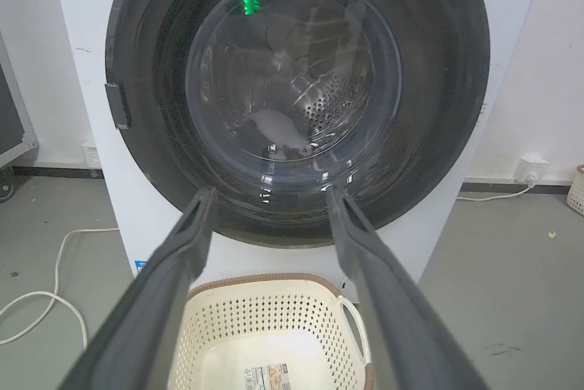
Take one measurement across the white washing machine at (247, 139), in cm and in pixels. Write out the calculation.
True span ≈ 60.2 cm
Edges: (95, 139), (478, 139)
Span in pixels = 478 − 95 = 383 px
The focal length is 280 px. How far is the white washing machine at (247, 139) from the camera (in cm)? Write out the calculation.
Distance from the camera = focal length × true span / span in pixels = 280 × 60.2 / 383 = 44.0 cm
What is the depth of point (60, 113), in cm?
98.8
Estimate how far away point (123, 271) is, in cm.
72.0
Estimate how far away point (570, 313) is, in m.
0.64
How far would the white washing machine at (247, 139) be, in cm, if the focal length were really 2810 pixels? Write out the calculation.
Distance from the camera = focal length × true span / span in pixels = 2810 × 60.2 / 383 = 441.7 cm
